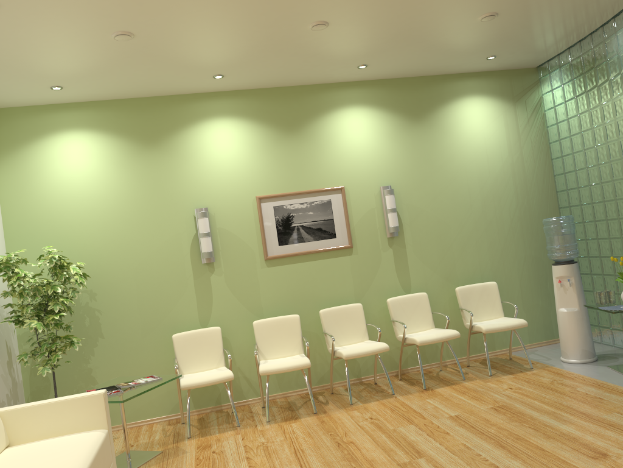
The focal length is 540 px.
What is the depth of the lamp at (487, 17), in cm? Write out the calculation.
Endpoints: (479, 19), (498, 14)
True size ≈ 16.9 cm
Size in pixels = √((498 - 479)² + (19 - 14)²) = 20 px
Distance from the camera = focal length · true size / size in pixels = 540 · 16.9 / 20 = 456.3 cm
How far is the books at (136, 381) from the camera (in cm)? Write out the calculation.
Endpoints: (118, 387), (160, 377)
True size ≈ 37.0 cm
Size in pixels = √((160 - 118)² + (387 - 377)²) = 43 px
Distance from the camera = focal length · true size / size in pixels = 540 · 37.0 / 43 = 464.7 cm
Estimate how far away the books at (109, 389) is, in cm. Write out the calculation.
Endpoints: (86, 392), (116, 386)
True size ≈ 25.1 cm
Size in pixels = √((116 - 86)² + (392 - 386)²) = 31 px
Distance from the camera = focal length · true size / size in pixels = 540 · 25.1 / 31 = 437.2 cm
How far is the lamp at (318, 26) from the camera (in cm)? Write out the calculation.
Endpoints: (311, 27), (329, 24)
True size ≈ 14.9 cm
Size in pixels = √((329 - 311)² + (27 - 24)²) = 18 px
Distance from the camera = focal length · true size / size in pixels = 540 · 14.9 / 18 = 447.0 cm
